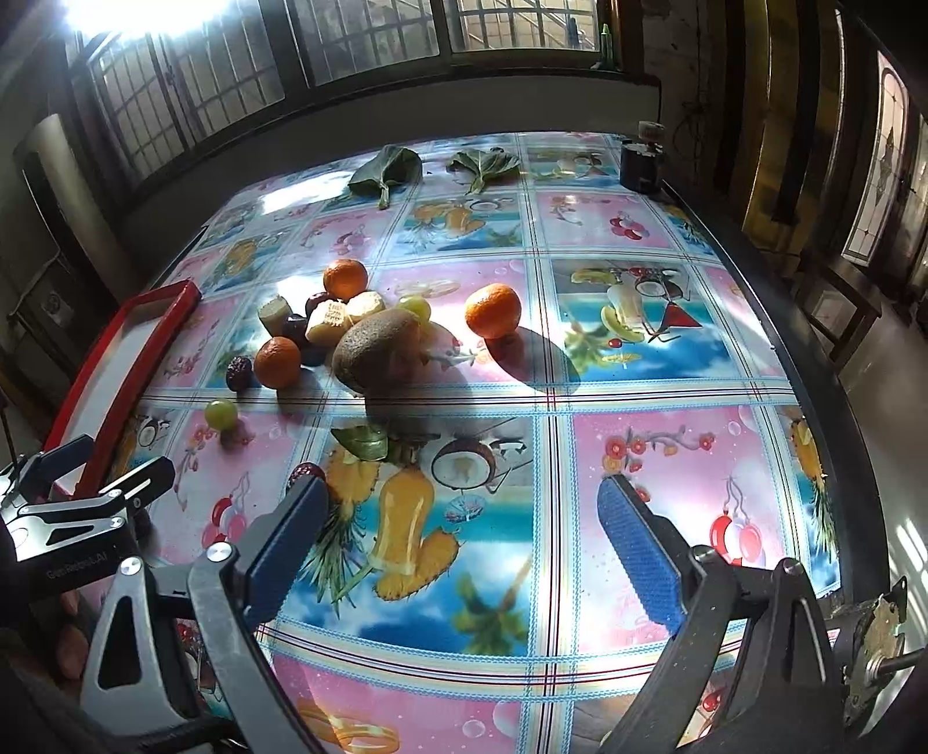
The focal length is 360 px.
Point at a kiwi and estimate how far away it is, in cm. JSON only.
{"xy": [375, 357], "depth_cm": 19.2}
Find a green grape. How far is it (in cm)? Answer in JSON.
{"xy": [220, 414], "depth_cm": 20.9}
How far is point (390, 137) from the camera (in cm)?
107.5
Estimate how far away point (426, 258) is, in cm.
30.6
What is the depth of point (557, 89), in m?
0.90
